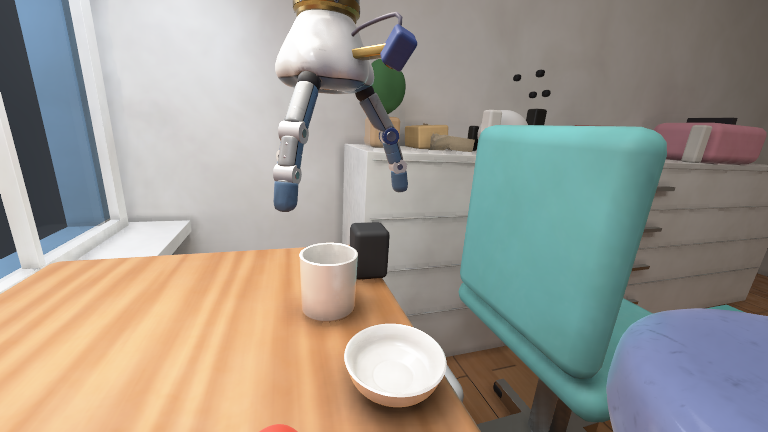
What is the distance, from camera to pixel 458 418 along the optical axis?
0.30 m

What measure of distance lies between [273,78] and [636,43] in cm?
207.5

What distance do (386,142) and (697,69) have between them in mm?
2818

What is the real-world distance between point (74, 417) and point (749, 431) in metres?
0.49

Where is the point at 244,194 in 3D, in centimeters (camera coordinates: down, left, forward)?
(-9.8, 63.3, 139.3)

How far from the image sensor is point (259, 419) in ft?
0.95

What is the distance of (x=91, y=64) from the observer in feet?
3.34

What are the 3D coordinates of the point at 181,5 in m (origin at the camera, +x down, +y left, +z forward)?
(-0.784, 0.754, 1.144)

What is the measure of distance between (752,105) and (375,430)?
3.56 meters

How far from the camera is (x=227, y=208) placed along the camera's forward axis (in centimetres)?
138.8

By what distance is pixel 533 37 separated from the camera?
1.61m

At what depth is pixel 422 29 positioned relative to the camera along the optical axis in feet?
4.68

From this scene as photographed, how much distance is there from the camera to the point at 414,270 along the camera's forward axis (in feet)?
4.17

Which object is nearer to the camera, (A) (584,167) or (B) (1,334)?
(B) (1,334)

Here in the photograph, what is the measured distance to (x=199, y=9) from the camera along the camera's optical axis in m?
1.16

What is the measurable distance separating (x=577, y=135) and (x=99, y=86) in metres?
1.46

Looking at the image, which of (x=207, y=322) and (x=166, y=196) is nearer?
(x=207, y=322)

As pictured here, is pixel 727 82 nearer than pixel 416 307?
No

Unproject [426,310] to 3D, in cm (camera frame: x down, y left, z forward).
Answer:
(41.6, -18.7, 135.0)

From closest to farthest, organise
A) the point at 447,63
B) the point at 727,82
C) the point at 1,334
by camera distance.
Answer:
the point at 1,334 < the point at 447,63 < the point at 727,82

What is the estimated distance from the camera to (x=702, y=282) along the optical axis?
1968 mm

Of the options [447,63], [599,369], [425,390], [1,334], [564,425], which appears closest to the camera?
[425,390]

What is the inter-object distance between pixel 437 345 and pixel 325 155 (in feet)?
4.04
